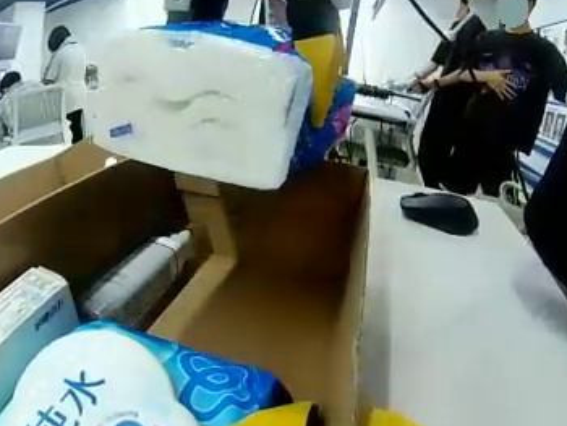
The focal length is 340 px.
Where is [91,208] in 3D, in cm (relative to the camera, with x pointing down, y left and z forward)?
(-0.6, 11.2, 17.7)

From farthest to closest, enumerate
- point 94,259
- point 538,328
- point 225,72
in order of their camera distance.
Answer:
point 538,328
point 94,259
point 225,72

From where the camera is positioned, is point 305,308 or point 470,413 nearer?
point 470,413

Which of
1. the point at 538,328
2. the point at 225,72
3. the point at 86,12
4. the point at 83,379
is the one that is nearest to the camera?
the point at 83,379

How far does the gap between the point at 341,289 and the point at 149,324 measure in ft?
0.45

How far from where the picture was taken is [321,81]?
0.15m

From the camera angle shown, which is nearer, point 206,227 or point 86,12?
point 206,227

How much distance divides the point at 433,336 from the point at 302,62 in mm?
185

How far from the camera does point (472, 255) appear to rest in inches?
12.24

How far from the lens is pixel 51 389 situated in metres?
0.08

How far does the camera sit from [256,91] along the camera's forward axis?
0.365 feet

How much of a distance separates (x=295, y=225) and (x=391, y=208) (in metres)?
0.20

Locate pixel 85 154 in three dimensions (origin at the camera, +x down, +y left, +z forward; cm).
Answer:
(-6.0, 19.0, 28.5)

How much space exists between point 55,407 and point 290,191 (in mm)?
194

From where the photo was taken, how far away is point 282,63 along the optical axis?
0.352ft

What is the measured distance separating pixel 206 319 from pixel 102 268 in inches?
2.91

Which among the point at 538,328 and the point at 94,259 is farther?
the point at 538,328

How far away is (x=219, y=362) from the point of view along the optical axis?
0.12 meters

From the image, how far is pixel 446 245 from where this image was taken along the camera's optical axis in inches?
12.84

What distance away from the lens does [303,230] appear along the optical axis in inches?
9.68

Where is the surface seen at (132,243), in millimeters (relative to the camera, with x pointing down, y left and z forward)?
(18, 104, 216)

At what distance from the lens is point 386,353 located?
18.5 cm

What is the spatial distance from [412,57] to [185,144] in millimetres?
3375
